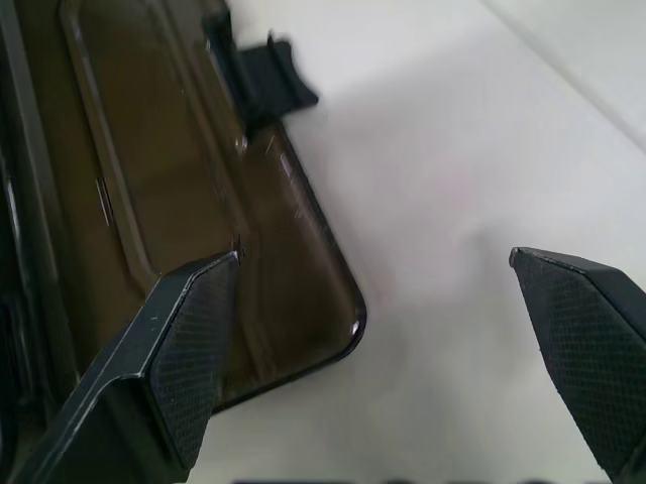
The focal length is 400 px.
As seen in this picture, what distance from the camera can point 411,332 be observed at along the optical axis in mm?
120

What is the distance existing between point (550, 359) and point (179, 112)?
0.437ft

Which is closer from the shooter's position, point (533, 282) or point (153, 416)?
point (153, 416)

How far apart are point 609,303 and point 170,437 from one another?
7.7 centimetres

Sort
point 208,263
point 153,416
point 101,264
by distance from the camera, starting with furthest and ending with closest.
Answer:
point 101,264
point 208,263
point 153,416

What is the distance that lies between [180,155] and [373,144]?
0.07 metres

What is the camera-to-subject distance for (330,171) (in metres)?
0.14

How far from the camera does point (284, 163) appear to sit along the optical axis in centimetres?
14.0

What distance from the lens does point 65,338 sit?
108mm

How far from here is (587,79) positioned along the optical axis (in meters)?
0.18

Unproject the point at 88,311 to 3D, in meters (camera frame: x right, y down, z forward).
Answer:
(-0.065, 0.020, 0.111)

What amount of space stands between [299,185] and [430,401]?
79 millimetres

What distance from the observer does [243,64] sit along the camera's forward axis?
14.9 cm

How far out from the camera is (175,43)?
15.2 centimetres

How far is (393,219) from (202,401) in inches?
3.40

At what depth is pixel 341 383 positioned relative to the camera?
110 mm

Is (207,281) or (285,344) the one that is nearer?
(207,281)

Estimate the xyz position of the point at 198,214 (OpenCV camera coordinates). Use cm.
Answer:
(-3.8, -0.8, 12.5)

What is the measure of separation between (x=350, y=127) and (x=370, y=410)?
99 millimetres

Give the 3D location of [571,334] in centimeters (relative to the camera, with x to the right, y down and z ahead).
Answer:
(5.0, 1.8, 7.7)

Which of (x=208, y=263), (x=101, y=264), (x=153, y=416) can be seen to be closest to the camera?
(x=153, y=416)

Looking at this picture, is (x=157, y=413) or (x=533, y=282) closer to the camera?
(x=157, y=413)

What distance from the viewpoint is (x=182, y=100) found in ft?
0.46
